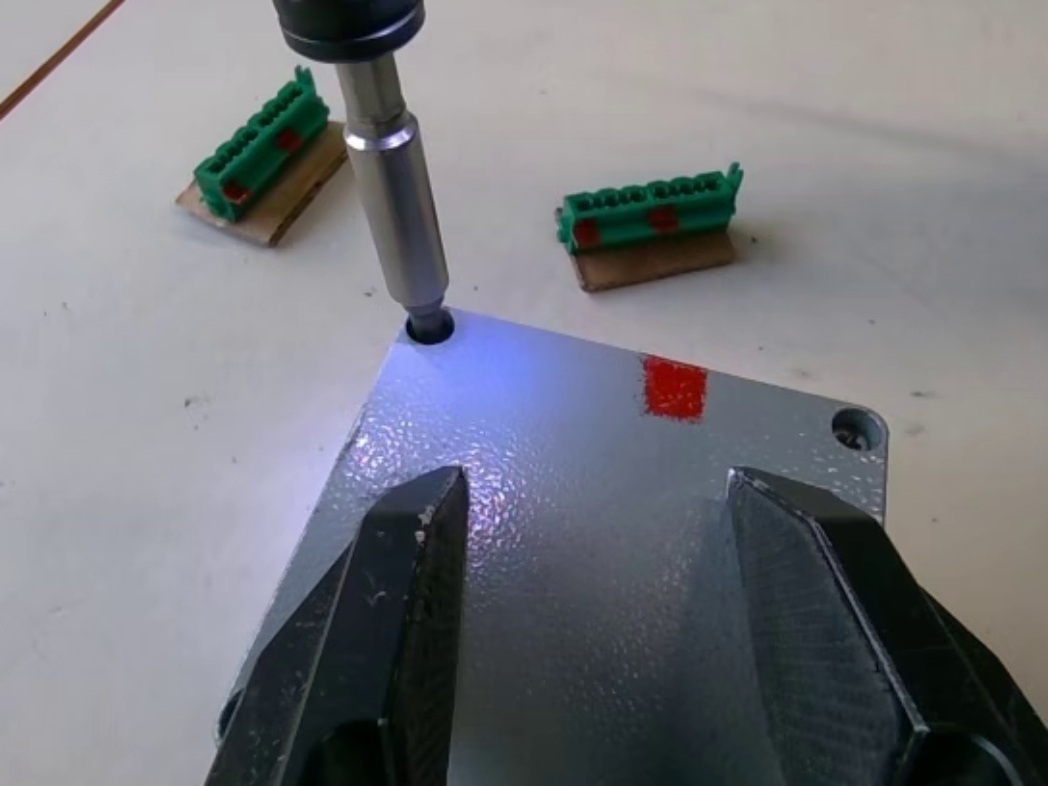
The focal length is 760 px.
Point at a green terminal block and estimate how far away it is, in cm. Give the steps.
Position in the image: (251, 158)
Opposite edges: (245, 126), (286, 166)
Apparent span = √((286 - 245)² + (166 - 126)²) = 57 px
Actual span ≈ 1.4 cm
Distance from the camera = focal length × actual span / apparent span = 760 × 1.4 / 57 = 18.7 cm
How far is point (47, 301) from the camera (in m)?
0.187
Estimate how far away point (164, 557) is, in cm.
15.5
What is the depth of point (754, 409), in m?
0.109
